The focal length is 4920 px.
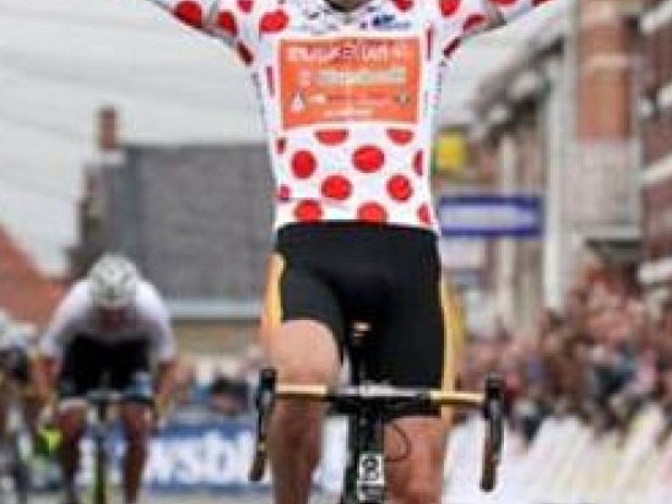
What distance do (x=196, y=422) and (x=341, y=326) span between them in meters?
55.3

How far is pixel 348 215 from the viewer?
12.5 m

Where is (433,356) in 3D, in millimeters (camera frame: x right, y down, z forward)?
(245, 262, 12397)

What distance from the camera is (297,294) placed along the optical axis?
1231 centimetres

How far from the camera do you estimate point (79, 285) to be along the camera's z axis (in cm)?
2448

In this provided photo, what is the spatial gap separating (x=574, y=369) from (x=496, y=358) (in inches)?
640

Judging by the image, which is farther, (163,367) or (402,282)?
(163,367)

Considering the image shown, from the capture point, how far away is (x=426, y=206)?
41.3ft

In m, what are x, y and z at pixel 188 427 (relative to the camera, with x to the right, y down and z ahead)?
(-1.95, 2.31, 64.86)

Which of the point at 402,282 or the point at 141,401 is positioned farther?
the point at 141,401

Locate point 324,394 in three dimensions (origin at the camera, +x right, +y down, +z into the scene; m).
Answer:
(-0.03, 0.35, 11.97)

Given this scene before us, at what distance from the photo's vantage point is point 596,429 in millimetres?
43151

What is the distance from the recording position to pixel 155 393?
950 inches

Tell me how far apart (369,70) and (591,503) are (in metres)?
30.1

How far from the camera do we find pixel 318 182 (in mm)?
12603

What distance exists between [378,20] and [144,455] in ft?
38.9

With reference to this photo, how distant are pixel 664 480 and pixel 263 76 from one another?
2552cm

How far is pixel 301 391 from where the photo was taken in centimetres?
1195

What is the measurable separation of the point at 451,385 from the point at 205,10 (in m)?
1.26

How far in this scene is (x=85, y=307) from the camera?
941 inches
